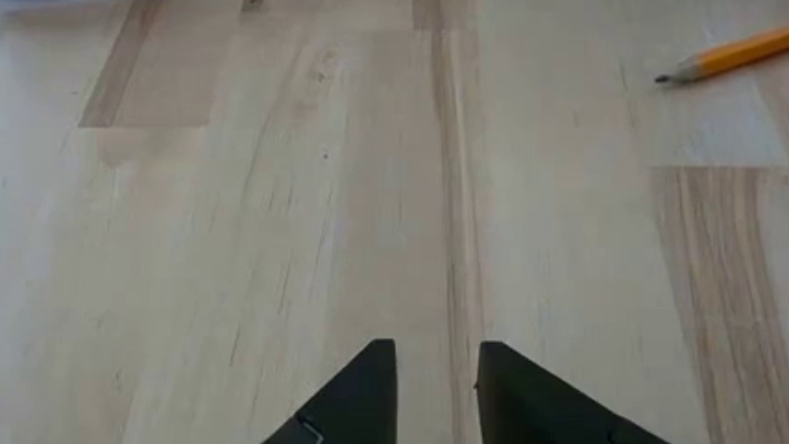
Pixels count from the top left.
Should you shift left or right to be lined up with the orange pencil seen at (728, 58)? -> right
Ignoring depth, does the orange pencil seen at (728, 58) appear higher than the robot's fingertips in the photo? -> yes
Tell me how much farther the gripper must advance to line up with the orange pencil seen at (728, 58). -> about 4.3 inches
